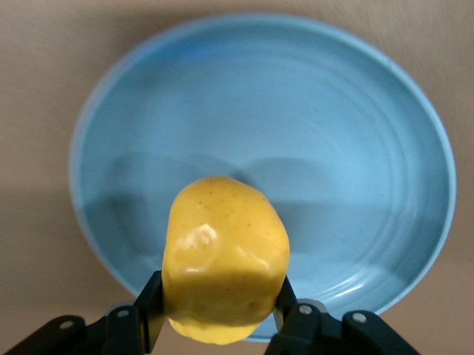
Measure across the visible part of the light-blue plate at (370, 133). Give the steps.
True size ≈ 22.0 cm
Edges: (71, 139), (456, 182)
Size in pixels = sqrt((456 - 71)^2 + (182 - 139)^2) = 387 px
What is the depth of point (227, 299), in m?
0.125
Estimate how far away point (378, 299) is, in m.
0.173
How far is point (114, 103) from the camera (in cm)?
14.7
